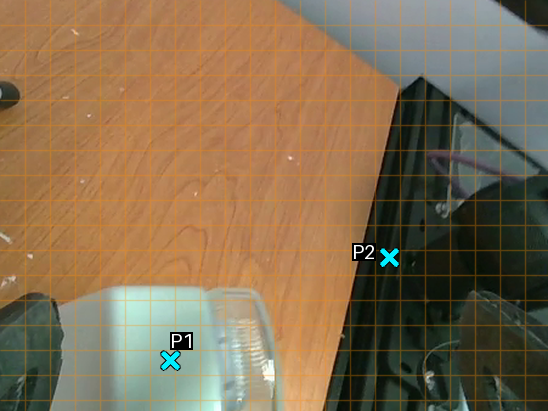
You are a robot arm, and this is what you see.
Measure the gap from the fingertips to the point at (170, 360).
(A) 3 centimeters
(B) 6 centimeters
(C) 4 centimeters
(A)
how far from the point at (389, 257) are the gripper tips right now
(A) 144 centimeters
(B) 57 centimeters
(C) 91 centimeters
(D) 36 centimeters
(D)
